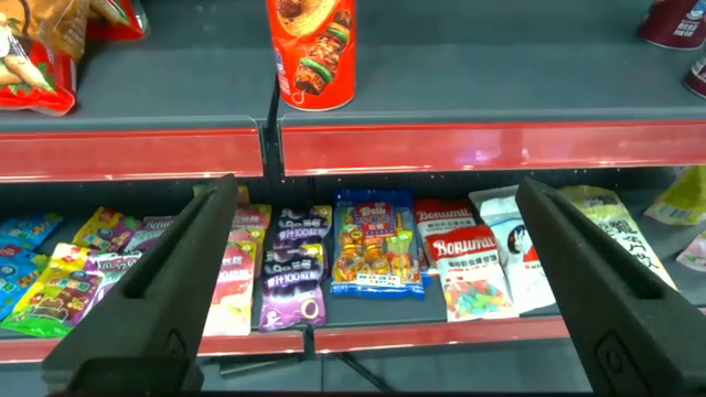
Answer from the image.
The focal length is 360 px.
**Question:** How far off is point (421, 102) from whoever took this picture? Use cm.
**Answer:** 30.4 centimetres.

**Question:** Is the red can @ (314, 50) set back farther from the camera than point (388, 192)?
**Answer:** No.

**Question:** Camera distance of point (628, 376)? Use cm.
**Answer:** 7.5 centimetres.

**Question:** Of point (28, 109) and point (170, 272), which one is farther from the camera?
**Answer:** Point (28, 109).

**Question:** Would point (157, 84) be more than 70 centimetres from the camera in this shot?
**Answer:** No.

